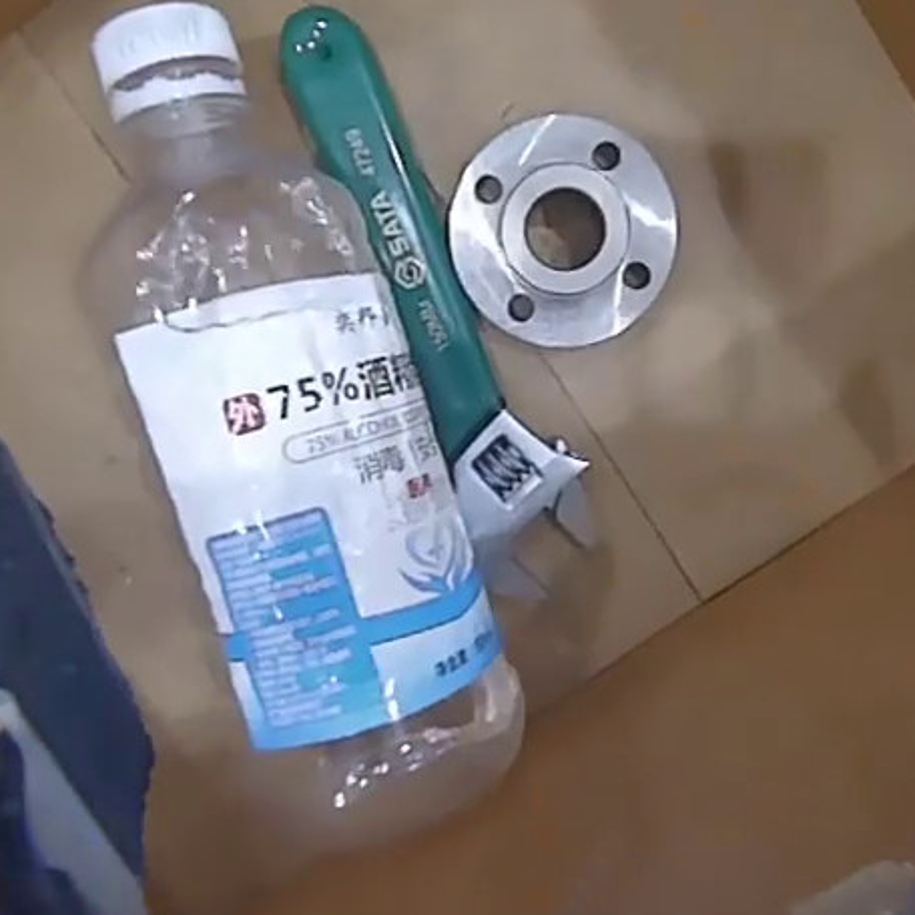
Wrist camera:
- Find the true width of the round silver metal flange at <566, 215>.
- approximately 6 cm
